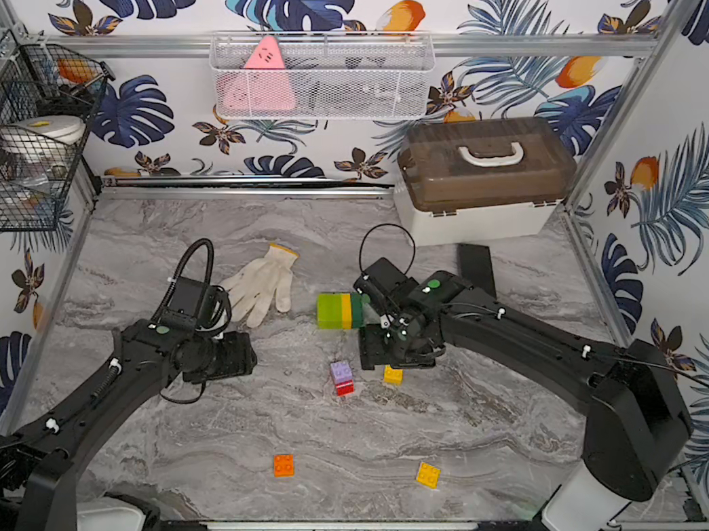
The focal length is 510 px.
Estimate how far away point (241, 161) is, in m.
1.270
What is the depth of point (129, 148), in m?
1.232
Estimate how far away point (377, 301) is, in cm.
70.5
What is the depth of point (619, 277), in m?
1.097
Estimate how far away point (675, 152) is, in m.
0.924
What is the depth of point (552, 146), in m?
1.117
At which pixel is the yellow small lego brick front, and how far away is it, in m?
(428, 475), 0.828 m
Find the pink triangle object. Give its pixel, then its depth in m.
(264, 83), 0.885 m
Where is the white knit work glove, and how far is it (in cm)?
(250, 292), 105.3 cm
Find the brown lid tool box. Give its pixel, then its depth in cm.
(454, 165), 101.4 cm
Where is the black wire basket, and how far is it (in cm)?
(12, 145), 81.8 cm
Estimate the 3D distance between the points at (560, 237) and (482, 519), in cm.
65.8
